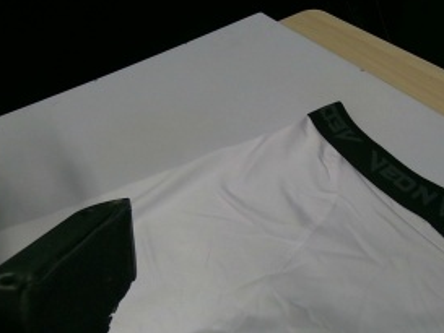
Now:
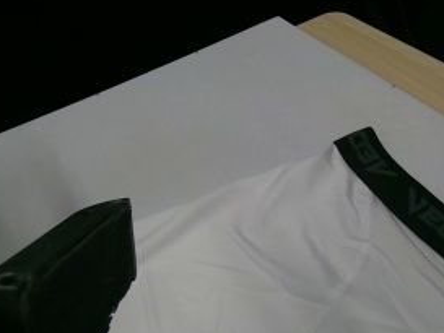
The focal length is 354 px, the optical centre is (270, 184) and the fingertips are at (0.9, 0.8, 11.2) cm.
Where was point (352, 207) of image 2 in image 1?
[323, 166]
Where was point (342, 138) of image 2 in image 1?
[315, 111]
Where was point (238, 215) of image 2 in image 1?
[223, 175]
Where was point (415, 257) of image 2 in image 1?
[375, 203]
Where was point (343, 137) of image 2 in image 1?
[316, 110]
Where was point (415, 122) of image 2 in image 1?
[379, 98]
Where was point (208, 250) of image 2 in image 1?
[198, 204]
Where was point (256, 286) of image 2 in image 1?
[239, 230]
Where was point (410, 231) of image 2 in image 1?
[372, 184]
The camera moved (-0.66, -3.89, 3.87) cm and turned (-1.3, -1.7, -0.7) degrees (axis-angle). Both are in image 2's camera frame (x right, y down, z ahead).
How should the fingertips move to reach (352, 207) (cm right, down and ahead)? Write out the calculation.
In image 1: (323, 166)
Lens distortion: small
With the camera's turn undone = (323, 166) rotated by (1.3, 1.7, 0.7) degrees = (334, 159)
Parallax in y = 159 - 207 = -48 px
Pixels from centre = 159 - 184 = -25 px
Depth = (focal length * move down - pixels from centre * move ahead) / parallax = (354 * (-3.89) - (-25) * 3.87) / (-48) = (-1377.06 - (-96.75)) / (-48) = -1280.31 / (-48) = 26.7 cm
Right of the camera = (x - centre x) * depth / focal length = (352 - 270) * 26.7 / 354 = 6.2 cm
Down from the camera = (y - centre y) * depth / focal length = (207 - 184) * 26.7 / 354 = 1.7 cm
From the fingertips = (right, down, depth) - fingertips = (6.2, 1.7, 26.7) - (0.9, 0.8, 11.2) = (5.3, 0.9, 15.5) cm
Would the fingertips close on that exact spot? no
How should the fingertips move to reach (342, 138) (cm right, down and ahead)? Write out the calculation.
In image 1: (315, 111)
Lens distortion: small
With the camera's turn undone = (315, 111) rotated by (1.3, 1.7, 0.7) degrees = (327, 103)
Parallax in y = 103 - 138 = -35 px
Pixels from centre = 103 - 184 = -81 px
Depth = (focal length * move down - pixels from centre * move ahead) / parallax = (354 * (-3.89) - (-81) * 3.87) / (-35) = (-1377.06 - (-313.47)) / (-35) = -1063.59 / (-35) = 30.4 cm
Right of the camera = (x - centre x) * depth / focal length = (342 - 270) * 30.4 / 354 = 6.2 cm
Down from the camera = (y - centre y) * depth / focal length = (138 - 184) * 30.4 / 354 = -4.0 cm
From the fingertips = (right, down, depth) - fingertips = (6.2, -4.0, 30.4) - (0.9, 0.8, 11.2) = (5.3, -4.8, 19.2) cm
Would the fingertips close on that exact spot? no
